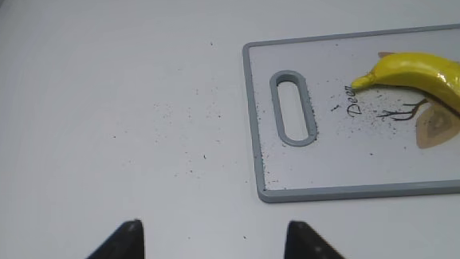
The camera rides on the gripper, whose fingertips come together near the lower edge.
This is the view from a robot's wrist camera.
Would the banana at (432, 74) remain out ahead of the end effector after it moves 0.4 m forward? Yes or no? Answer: No.
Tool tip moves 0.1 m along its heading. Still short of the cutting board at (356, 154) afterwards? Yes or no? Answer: Yes.
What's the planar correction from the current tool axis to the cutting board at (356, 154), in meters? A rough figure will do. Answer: 0.14 right / 0.07 down
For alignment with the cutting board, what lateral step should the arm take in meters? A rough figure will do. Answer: 0.14 right
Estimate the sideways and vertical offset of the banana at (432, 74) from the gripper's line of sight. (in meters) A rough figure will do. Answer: 0.22 right / 0.00 up
